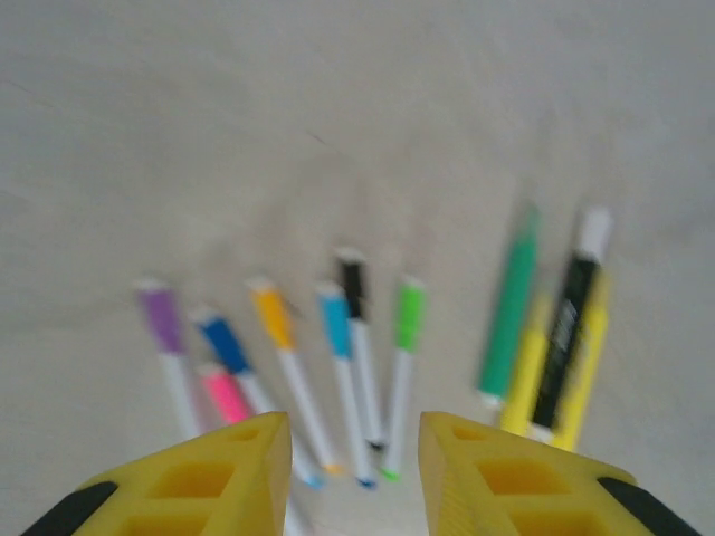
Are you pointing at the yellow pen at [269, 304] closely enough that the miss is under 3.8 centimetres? No
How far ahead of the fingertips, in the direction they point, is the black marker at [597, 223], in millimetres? 197 millimetres along the approach axis.
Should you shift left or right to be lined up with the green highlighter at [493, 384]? Right, as far as I can tell.
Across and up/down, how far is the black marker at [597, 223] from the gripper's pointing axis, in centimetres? The sideways and vertical offset from the gripper's axis to the black marker at [597, 223] is 15.8 centimetres to the right and 2.4 centimetres down.
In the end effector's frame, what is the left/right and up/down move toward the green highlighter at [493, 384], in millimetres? Move the gripper 81 millimetres to the right and 97 millimetres down.
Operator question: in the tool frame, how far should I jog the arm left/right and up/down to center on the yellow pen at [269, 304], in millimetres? Aligning the claw with the yellow pen at [269, 304] in the tool frame takes 44 millimetres to the left and 48 millimetres down.
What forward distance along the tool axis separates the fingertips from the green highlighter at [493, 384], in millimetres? 128 millimetres more.
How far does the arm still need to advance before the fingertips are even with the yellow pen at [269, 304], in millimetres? About 137 millimetres.
